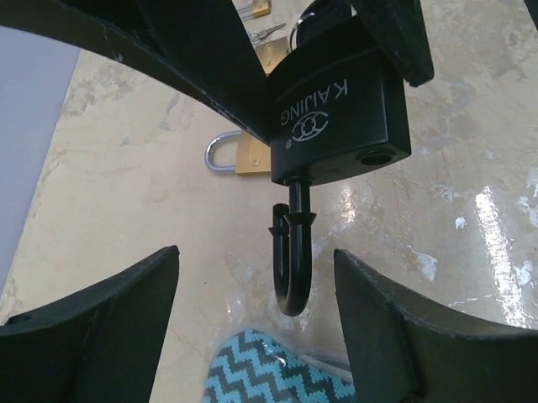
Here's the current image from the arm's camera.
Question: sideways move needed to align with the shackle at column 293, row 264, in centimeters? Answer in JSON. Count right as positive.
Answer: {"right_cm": 1.5}

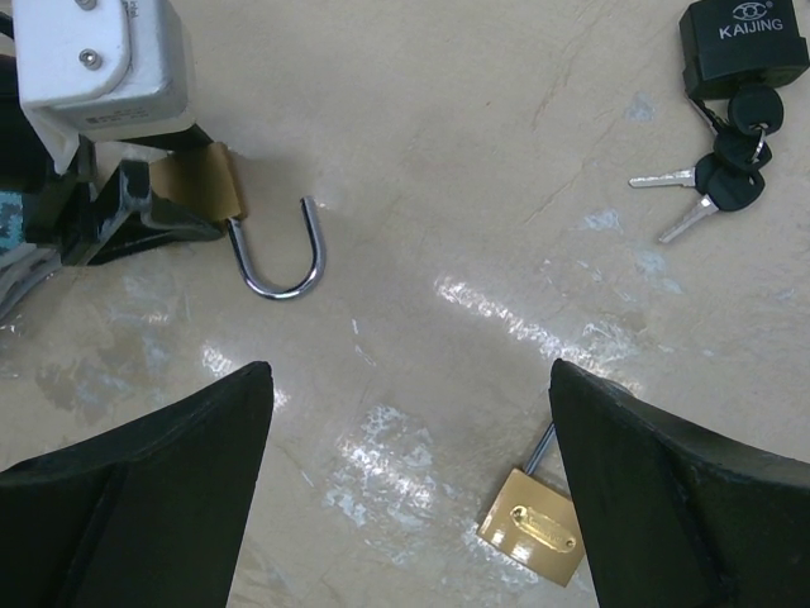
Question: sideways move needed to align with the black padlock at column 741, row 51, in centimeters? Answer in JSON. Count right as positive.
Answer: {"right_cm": 17.4}

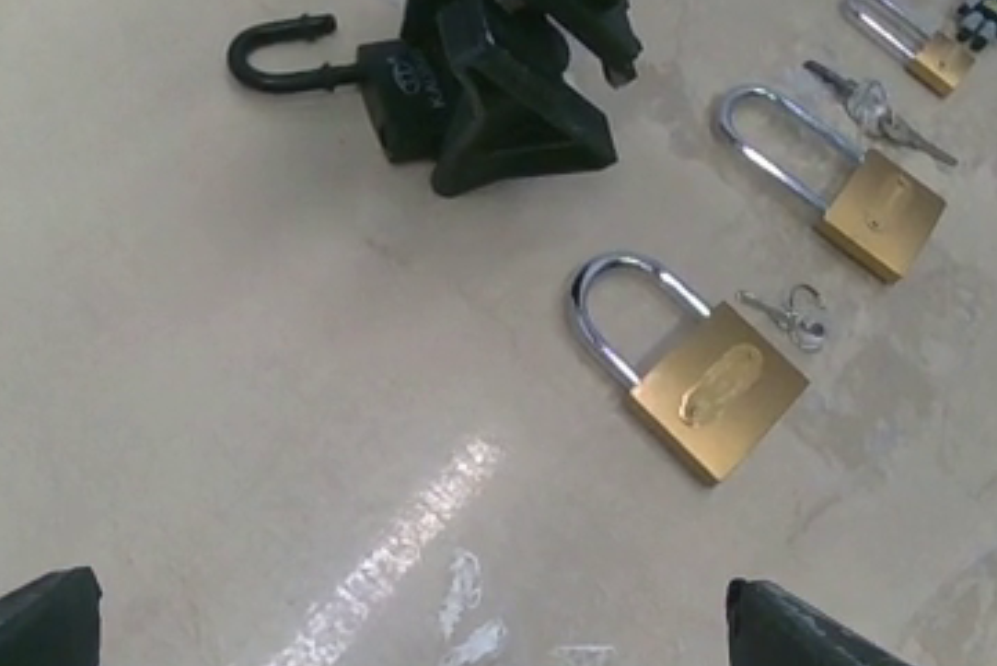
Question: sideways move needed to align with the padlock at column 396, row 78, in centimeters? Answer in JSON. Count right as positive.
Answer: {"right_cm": -1.9}

